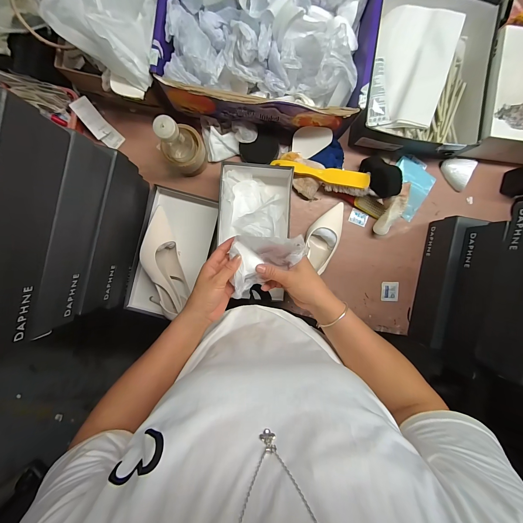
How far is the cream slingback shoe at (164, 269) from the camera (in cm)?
59.8
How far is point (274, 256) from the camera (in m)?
0.387
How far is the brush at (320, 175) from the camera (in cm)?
59.2
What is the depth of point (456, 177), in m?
0.608
